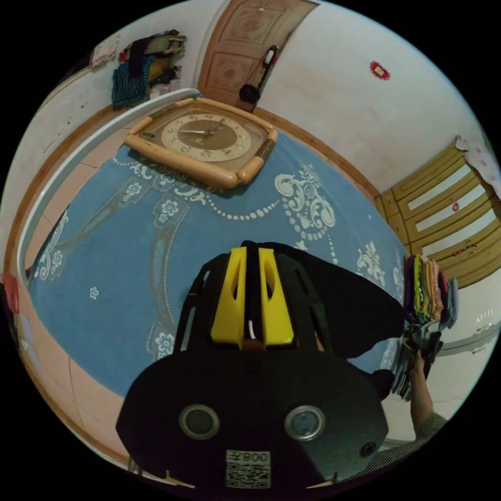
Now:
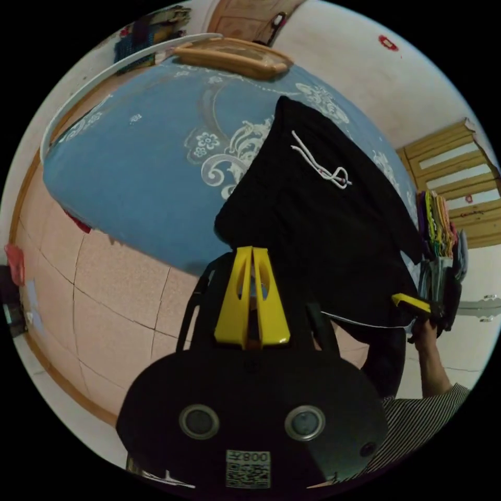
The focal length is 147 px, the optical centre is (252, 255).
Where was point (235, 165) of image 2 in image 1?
hidden
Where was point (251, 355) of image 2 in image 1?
on the gripper
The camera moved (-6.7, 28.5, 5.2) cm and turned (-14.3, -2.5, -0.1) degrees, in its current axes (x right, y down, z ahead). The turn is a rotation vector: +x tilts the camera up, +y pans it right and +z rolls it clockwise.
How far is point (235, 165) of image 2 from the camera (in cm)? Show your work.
Same point in image 1: hidden, so can't triangulate
Depth by eye ≈ 20.3 cm
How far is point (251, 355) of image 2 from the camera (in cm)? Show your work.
Same point in image 1: it moves with the camera, so can't triangulate
Depth by eye ≈ 5.0 cm
